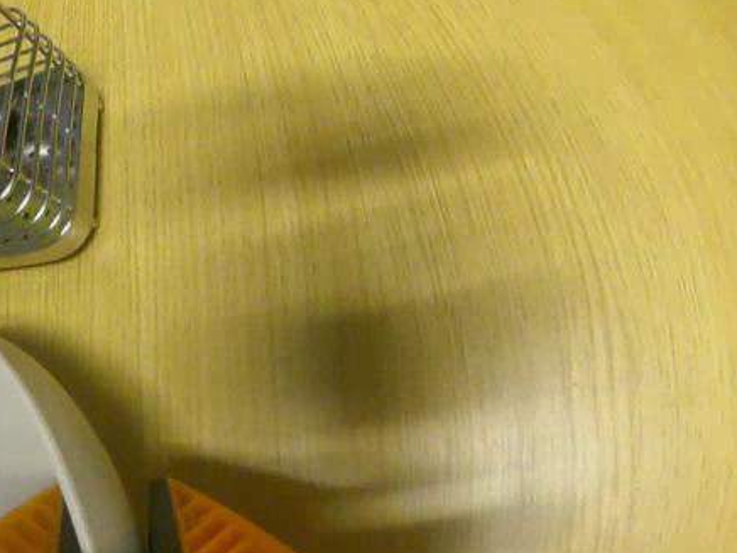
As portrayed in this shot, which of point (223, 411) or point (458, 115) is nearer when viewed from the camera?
point (223, 411)

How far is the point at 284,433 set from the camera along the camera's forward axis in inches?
6.81

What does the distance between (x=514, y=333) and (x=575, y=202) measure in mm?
59

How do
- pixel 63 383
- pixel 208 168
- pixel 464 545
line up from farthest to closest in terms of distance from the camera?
pixel 208 168, pixel 63 383, pixel 464 545

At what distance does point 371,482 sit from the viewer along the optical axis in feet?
0.547

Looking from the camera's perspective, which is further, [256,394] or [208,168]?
[208,168]

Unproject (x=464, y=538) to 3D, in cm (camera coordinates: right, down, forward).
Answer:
(4.0, 9.2, 16.0)

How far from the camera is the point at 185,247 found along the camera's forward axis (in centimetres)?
19.5

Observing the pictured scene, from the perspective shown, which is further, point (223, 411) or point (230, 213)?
point (230, 213)

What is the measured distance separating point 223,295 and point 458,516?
119 millimetres

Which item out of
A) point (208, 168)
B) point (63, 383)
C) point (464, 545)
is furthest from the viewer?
point (208, 168)

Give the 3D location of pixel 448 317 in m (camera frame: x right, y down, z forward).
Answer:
(0.027, 0.015, 0.182)

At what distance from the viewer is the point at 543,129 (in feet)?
0.662

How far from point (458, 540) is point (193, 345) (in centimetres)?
12.0

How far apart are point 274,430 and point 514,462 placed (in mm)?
81

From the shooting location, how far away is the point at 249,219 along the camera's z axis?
0.197 meters

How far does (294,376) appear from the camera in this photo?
0.179 m

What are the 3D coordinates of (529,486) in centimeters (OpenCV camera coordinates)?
(6.0, 7.3, 16.4)

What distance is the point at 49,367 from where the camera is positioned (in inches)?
7.18

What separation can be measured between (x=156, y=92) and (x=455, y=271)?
0.154 metres

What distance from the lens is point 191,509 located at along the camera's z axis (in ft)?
0.397

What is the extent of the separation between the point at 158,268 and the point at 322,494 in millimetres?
110

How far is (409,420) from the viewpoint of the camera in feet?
0.566
